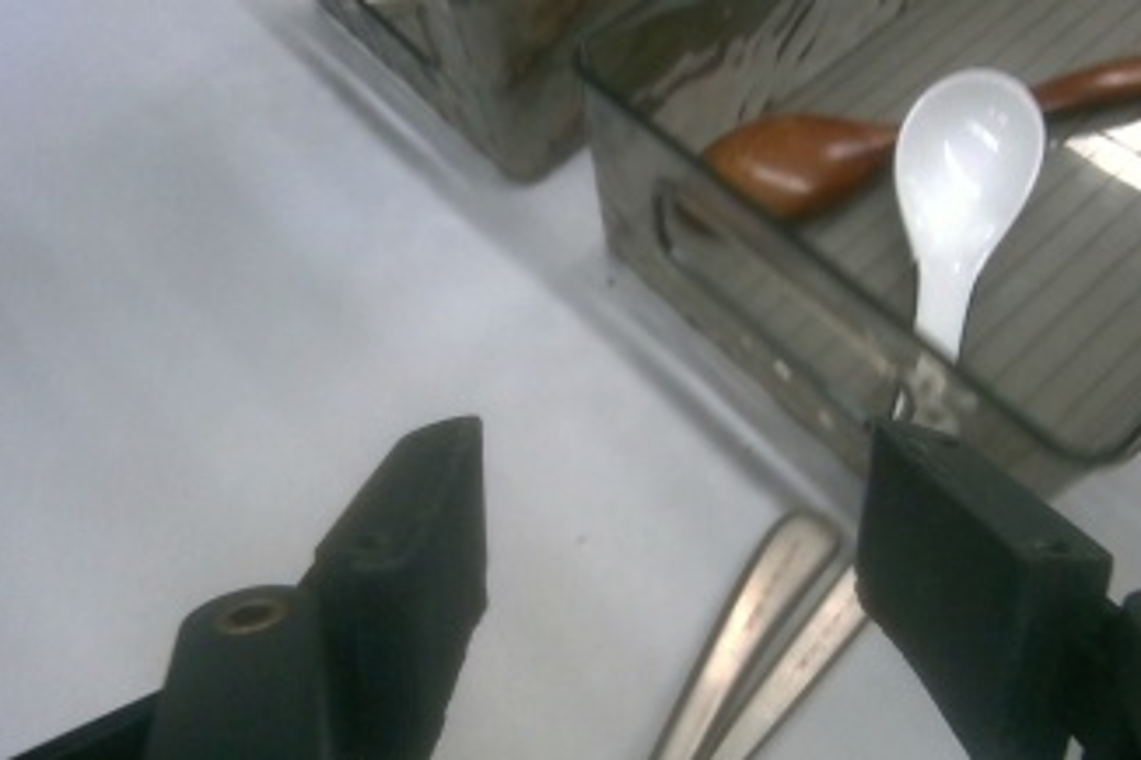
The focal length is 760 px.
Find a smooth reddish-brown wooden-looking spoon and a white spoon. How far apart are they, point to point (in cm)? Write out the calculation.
Smooth reddish-brown wooden-looking spoon: at (792, 159), depth ≈ 23.9 cm
White spoon: at (967, 152), depth ≈ 23.2 cm
Gap in the image plane ≈ 5.2 cm
Depth gap = 23.9 − 23.2 = 0.7 cm
Straight-line distance = √(gap in the image plane² + depth gap²) = √(5.2² + 0.7²) = 5.2 cm
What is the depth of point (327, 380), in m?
0.246
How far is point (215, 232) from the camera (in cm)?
27.5
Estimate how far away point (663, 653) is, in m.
0.202
